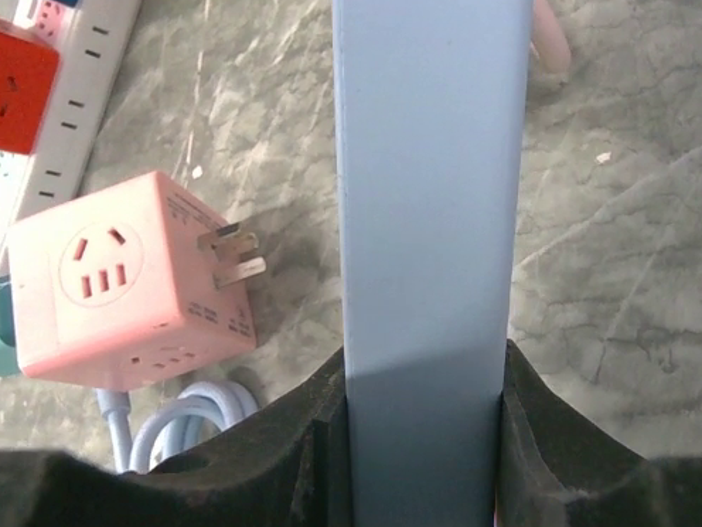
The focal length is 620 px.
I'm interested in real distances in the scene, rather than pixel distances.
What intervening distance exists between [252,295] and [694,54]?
19.1 centimetres

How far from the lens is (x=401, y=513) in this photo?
0.115 m

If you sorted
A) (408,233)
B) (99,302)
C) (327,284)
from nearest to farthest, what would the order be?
1. (408,233)
2. (99,302)
3. (327,284)

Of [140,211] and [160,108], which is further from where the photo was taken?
[160,108]

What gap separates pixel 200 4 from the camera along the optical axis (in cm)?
32.4

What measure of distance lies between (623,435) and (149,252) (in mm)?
162

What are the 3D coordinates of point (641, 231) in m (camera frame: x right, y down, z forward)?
(0.079, -0.009, 0.158)

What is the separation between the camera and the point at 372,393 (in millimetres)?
105

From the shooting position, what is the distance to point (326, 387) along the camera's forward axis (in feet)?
0.361

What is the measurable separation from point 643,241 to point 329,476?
109 mm

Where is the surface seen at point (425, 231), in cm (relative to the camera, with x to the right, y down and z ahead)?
(1.1, -0.5, 9.3)

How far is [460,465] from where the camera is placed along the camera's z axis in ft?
0.354

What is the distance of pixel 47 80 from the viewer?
0.355 metres

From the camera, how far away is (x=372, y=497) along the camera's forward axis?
0.114m

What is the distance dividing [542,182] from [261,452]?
0.130 meters

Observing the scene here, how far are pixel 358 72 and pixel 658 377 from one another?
0.383 ft

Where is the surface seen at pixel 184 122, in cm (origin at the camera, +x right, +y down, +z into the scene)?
(-8.0, -6.9, 32.2)

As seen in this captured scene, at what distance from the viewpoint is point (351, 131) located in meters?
0.089

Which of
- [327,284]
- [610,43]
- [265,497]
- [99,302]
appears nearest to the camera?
[265,497]

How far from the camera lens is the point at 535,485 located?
0.215ft

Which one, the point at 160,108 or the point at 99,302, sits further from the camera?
the point at 160,108

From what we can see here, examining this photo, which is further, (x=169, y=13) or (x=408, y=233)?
(x=169, y=13)
